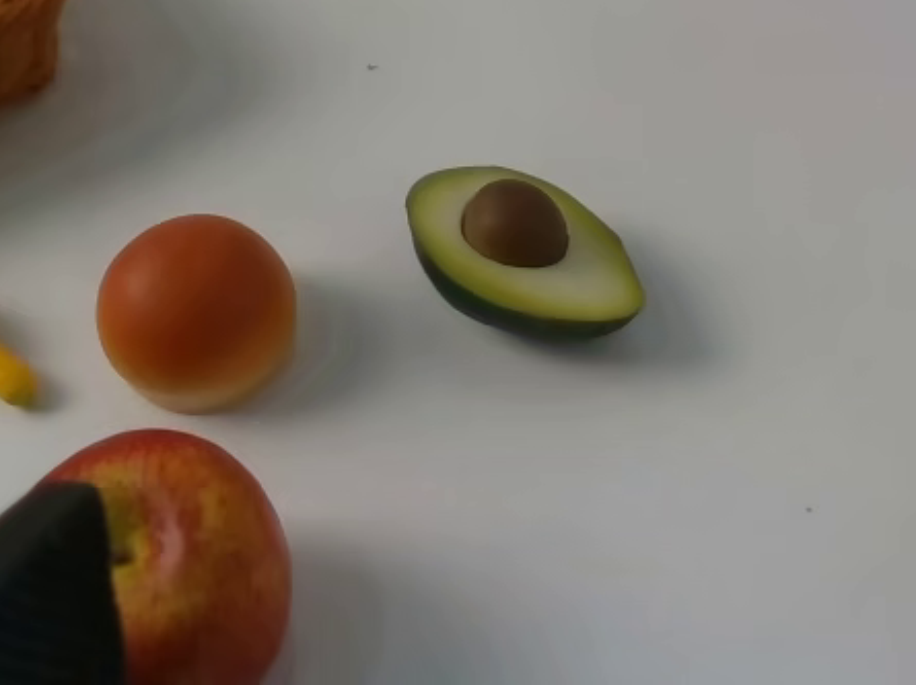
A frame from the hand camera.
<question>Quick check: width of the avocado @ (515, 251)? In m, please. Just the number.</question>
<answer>0.054</answer>
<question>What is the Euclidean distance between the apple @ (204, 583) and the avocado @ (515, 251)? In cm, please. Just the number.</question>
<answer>15.4</answer>
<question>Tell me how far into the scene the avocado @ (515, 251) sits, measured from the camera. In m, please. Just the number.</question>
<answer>0.424</answer>
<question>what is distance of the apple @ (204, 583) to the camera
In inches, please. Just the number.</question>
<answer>12.5</answer>
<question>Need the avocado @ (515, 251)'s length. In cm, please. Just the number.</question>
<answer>8.6</answer>
